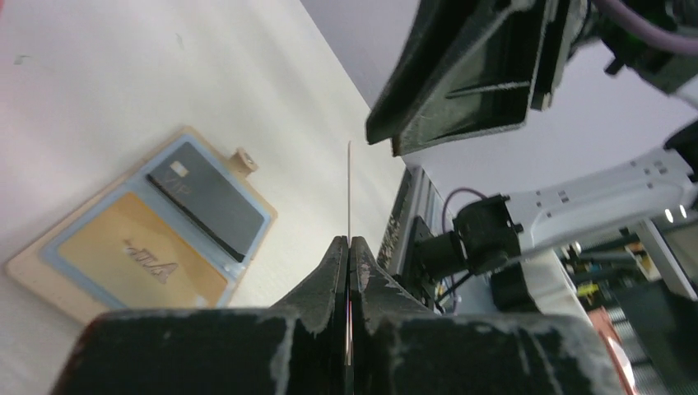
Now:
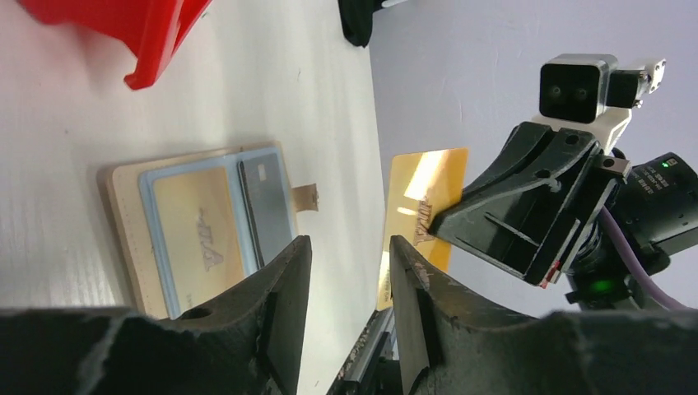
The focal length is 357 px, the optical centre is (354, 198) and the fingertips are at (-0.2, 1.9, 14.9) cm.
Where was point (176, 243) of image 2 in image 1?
[116, 280]
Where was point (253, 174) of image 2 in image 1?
[170, 176]
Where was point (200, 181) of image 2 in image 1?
[109, 219]
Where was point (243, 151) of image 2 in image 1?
[146, 163]
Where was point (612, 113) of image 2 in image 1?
out of view
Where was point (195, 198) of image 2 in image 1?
[113, 235]
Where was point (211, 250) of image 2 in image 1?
[159, 265]
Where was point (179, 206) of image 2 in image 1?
[97, 252]
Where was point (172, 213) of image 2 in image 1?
[95, 261]
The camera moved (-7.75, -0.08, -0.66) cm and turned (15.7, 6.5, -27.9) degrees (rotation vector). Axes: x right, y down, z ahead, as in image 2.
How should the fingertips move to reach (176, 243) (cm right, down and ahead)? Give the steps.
In image 1: (116, 280)
Lens distortion: small
With the camera's turn undone = (116, 280) rotated by (-15.7, -6.5, 27.9) degrees = (-2, 243)
Disparity in x = -2 - 176 = -178 px
Pixels from centre = -2 - 354 = -356 px
Depth = (focal length · move right - pixels from centre · move ahead) / disparity = (357 · (-7.75) - (-356) · (-0.66)) / (-178) = (-2766.75 - 234.96) / (-178) = -3001.71 / (-178) = 16.9 cm
Right of the camera = (x - centre x) · depth / focal length = (176 - 354) · 16.9 / 357 = -8.4 cm
Down from the camera = (y - centre y) · depth / focal length = (243 - 198) · 16.9 / 357 = 2.1 cm
Offset = (right, down, depth) - fingertips = (-8.4, 2.1, 16.9) - (-0.2, 1.9, 14.9) = (-8.2, 0.2, 2.0) cm
Would the fingertips close on that exact spot? no
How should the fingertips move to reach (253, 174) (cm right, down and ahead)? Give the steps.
In image 1: (170, 176)
Lens distortion: small
With the camera's turn undone = (170, 176) rotated by (-15.7, -6.5, 27.9) degrees = (130, 174)
Disparity in x = 130 - 253 = -123 px
Pixels from centre = 130 - 354 = -224 px
Depth = (focal length · move right - pixels from centre · move ahead) / disparity = (357 · (-7.75) - (-224) · (-0.66)) / (-123) = (-2766.75 - 147.84) / (-123) = -2914.59 / (-123) = 23.7 cm
Right of the camera = (x - centre x) · depth / focal length = (253 - 354) · 23.7 / 357 = -6.7 cm
Down from the camera = (y - centre y) · depth / focal length = (174 - 198) · 23.7 / 357 = -1.6 cm
Offset = (right, down, depth) - fingertips = (-6.7, -1.6, 23.7) - (-0.2, 1.9, 14.9) = (-6.5, -3.5, 8.8) cm
Would the fingertips close on that exact spot? no
